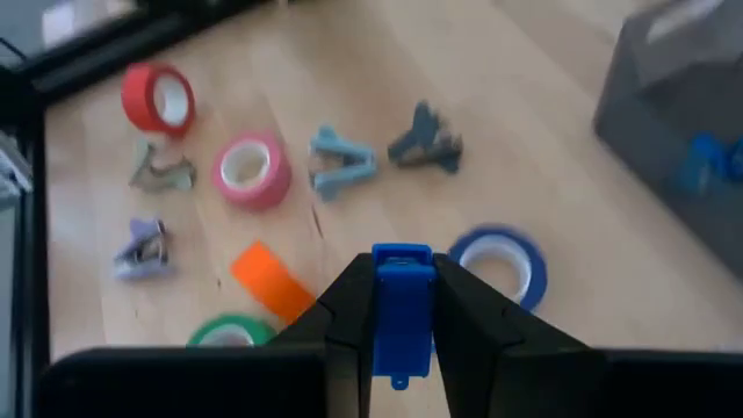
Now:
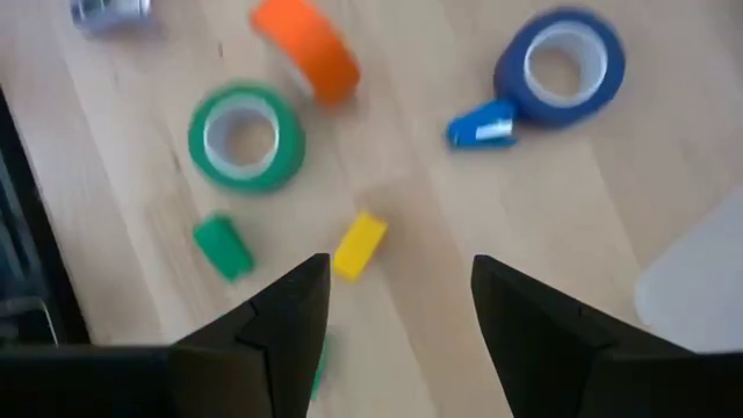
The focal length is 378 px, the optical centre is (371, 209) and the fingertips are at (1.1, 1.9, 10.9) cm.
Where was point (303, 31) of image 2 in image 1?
[267, 277]
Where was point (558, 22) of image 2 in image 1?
[485, 236]
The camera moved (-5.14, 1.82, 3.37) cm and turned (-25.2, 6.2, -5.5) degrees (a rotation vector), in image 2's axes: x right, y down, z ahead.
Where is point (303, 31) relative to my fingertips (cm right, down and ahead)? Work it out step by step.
Same point in image 1: (267, 277)
Lens distortion: small
With the camera's turn undone = (267, 277) rotated by (25.2, -6.2, 5.5) degrees = (220, 94)
Disparity in x = 220 − 303 = -83 px
Pixels from centre = 220 − 371 = -151 px
Depth = (focal length × move right − pixels from centre × move ahead) / disparity = (378 × (-5.14) − (-151) × 3.37) / (-83) = (-1942.92 − (-508.87)) / (-83) = -1434.05 / (-83) = 17.3 cm
Right of the camera = (x − centre x) × depth / focal length = (303 − 371) × 17.3 / 378 = -3.1 cm
Down from the camera = (y − centre y) × depth / focal length = (31 − 209) × 17.3 / 378 = -8.1 cm
From the fingertips = (right, down, depth) − fingertips = (-3.1, -8.1, 17.3) − (1.1, 1.9, 10.9) = (-4.2, -10.0, 6.4) cm
Between the fingers? no
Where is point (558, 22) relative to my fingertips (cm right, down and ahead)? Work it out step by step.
Same point in image 1: (485, 236)
Lens distortion: small
With the camera's turn undone = (485, 236) rotated by (25.2, -6.2, 5.5) degrees = (452, 74)
Disparity in x = 452 − 558 = -106 px
Pixels from centre = 452 − 371 = 81 px
Depth = (focal length × move right − pixels from centre × move ahead) / disparity = (378 × (-5.14) − 81 × 3.37) / (-106) = (-1942.92 − 272.97) / (-106) = -2215.89 / (-106) = 20.9 cm
Right of the camera ≈ 10.6 cm
Down from the camera ≈ -10.4 cm
From the fingertips = (right, down, depth) − fingertips = (10.6, -10.4, 20.9) − (1.1, 1.9, 10.9) = (9.5, -12.3, 10.0) cm
Between the fingers? no
